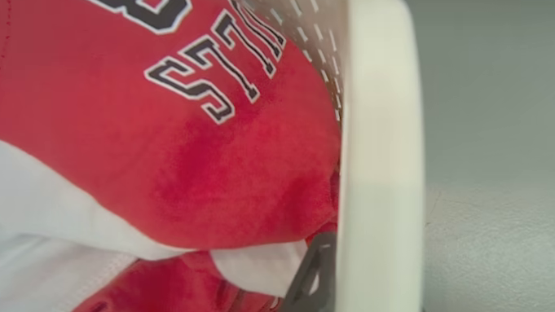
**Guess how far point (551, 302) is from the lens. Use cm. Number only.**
16.0

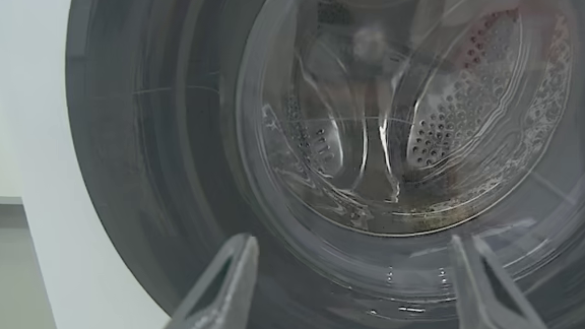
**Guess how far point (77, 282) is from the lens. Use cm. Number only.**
39.2

